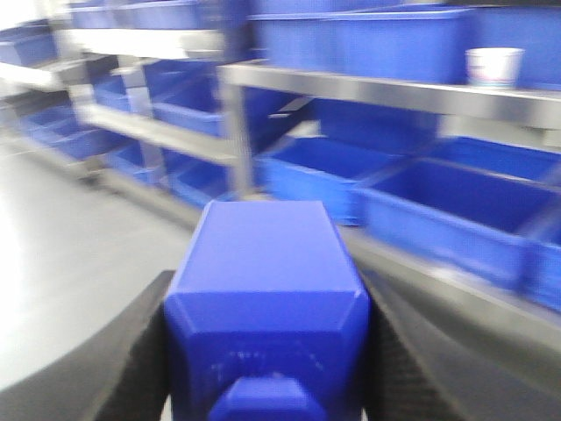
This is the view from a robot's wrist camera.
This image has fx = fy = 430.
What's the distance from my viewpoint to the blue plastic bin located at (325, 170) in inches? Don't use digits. seventy-one inches
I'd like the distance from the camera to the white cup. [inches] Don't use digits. thirty-six inches
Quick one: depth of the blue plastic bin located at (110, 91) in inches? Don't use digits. ninety-five inches
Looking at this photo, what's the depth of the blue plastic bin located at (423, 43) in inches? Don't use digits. thirty-nine inches
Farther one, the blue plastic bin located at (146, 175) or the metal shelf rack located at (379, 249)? the blue plastic bin
